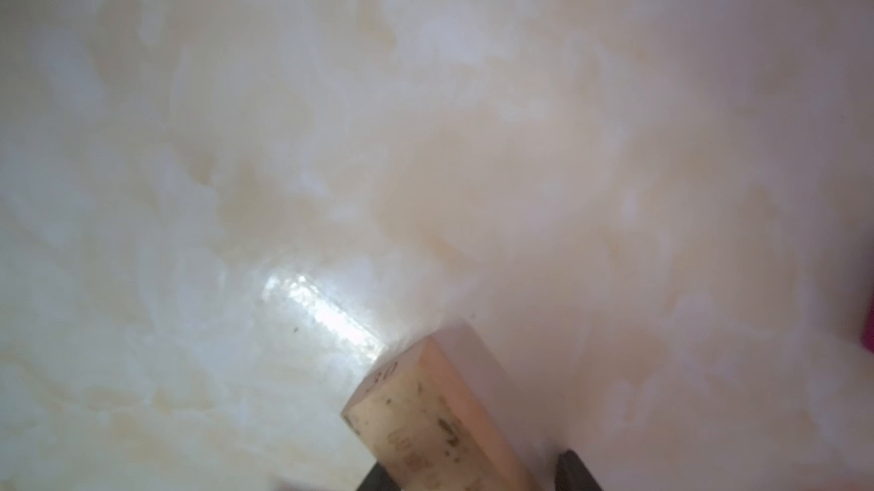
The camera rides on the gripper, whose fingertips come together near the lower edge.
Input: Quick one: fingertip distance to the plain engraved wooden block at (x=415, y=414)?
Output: roughly 3.4 cm
